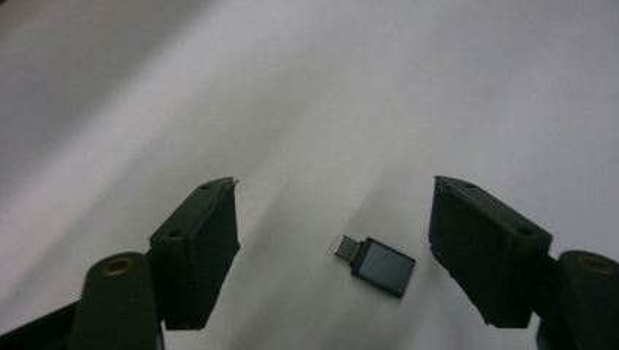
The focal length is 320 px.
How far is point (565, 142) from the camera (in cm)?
13.1
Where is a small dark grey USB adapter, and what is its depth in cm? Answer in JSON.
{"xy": [381, 266], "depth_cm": 11.1}
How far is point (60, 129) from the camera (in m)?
0.14
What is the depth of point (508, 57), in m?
0.15
